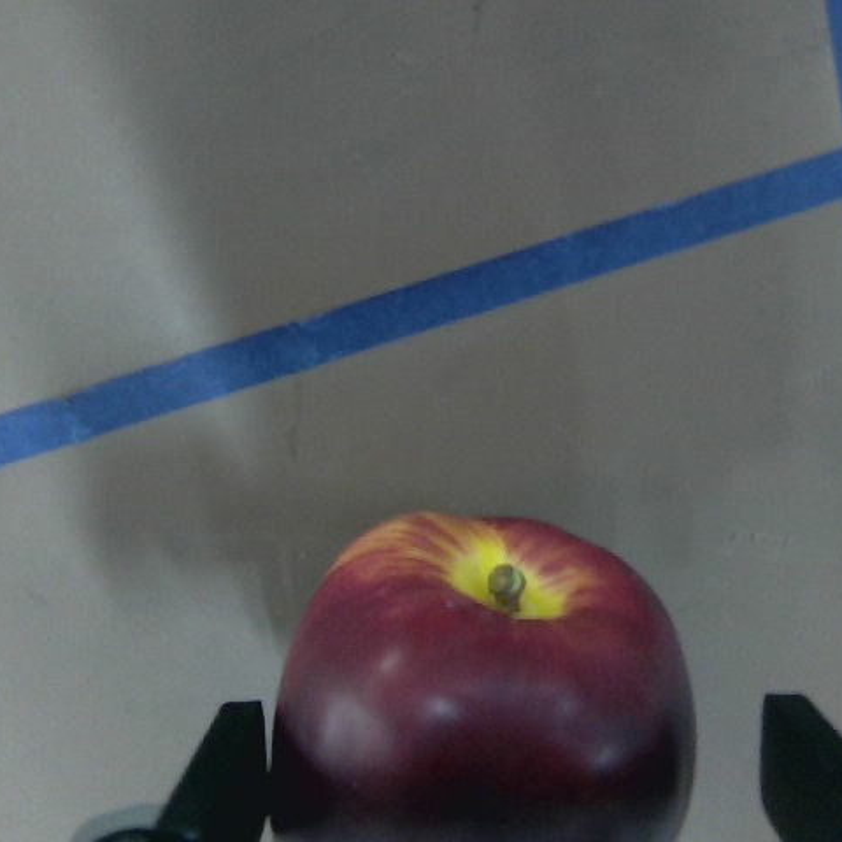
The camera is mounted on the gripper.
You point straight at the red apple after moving one centimetre left and two centimetres up.
